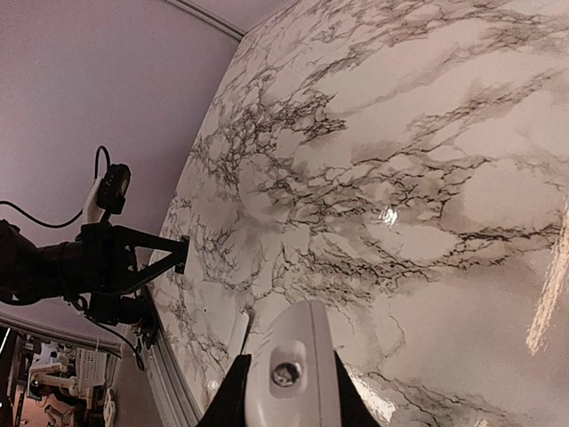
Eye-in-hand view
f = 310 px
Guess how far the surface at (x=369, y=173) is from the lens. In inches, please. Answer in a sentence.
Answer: The surface at (x=369, y=173) appears at a camera distance of 9.6 in.
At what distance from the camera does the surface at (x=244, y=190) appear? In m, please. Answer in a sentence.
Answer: The distance between the lens and the surface at (x=244, y=190) is 0.418 m.
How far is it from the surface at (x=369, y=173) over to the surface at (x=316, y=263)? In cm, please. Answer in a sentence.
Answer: The straight-line distance between the surface at (x=369, y=173) and the surface at (x=316, y=263) is 8.9 cm.
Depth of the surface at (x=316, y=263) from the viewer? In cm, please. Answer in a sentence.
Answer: The distance from the camera to the surface at (x=316, y=263) is 26.3 cm.
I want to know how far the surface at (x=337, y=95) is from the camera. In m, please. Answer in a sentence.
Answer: From the lens, the surface at (x=337, y=95) is about 0.316 m away.
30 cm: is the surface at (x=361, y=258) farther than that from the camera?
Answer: No.
